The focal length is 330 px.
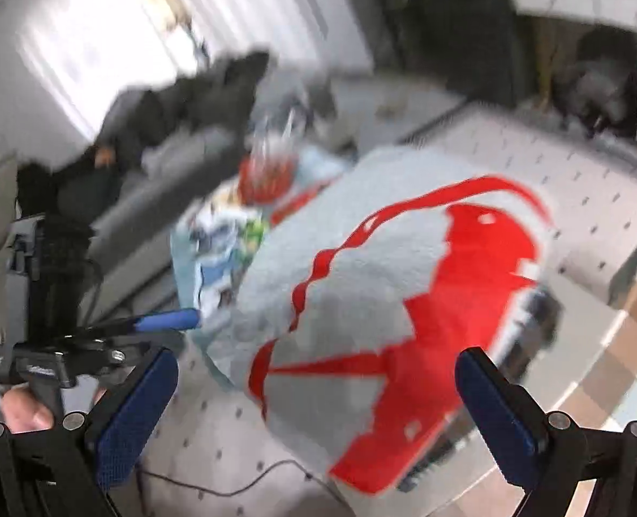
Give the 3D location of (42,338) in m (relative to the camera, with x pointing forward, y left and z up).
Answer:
(0.129, 0.144, -0.043)

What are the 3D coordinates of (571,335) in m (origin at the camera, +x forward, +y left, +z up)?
(0.255, -0.245, -0.077)

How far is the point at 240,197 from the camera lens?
29.38 inches

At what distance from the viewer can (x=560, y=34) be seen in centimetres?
92.8

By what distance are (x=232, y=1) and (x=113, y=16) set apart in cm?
77.0

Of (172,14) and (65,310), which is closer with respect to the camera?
(65,310)

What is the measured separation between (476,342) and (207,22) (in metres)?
2.293

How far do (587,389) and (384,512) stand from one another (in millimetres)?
228

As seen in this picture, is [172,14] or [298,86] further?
[172,14]

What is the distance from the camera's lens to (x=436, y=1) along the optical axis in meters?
1.056

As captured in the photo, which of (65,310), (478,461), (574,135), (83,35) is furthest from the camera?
(83,35)

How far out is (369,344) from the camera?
0.543ft

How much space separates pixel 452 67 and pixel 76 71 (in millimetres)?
2143

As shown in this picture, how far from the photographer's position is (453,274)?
178mm

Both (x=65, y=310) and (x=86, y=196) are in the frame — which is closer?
(x=65, y=310)

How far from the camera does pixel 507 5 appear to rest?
0.837 metres

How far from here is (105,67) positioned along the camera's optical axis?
152.3 cm

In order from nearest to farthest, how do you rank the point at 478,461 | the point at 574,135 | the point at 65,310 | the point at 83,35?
1. the point at 65,310
2. the point at 478,461
3. the point at 574,135
4. the point at 83,35

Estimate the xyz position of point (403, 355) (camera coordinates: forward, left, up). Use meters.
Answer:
(0.156, -0.041, -0.047)

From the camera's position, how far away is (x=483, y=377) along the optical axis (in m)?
0.091

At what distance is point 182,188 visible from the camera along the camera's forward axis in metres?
1.051

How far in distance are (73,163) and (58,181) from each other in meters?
0.101

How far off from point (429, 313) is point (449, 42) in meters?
1.509
